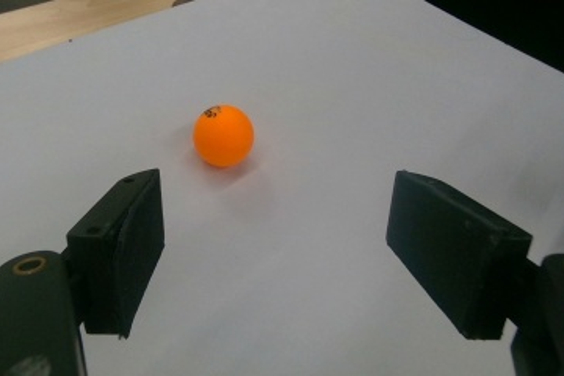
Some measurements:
> What gripper opening do I need for the orange ping-pong ball in millimetres? Roughly is fine.
38
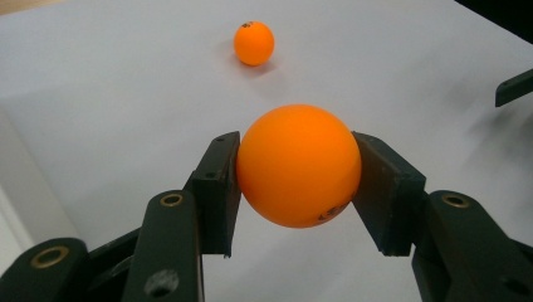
> What gripper opening do I need for the orange ball at (254, 37) in millimetres? Roughly is fine.
37
